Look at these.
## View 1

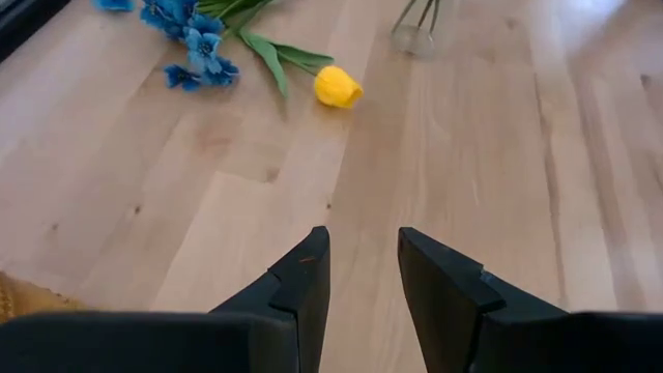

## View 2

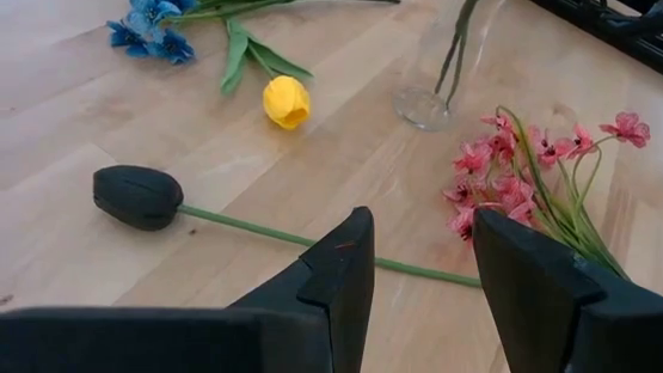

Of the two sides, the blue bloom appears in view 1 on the left.
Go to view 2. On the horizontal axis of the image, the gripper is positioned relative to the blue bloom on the right.
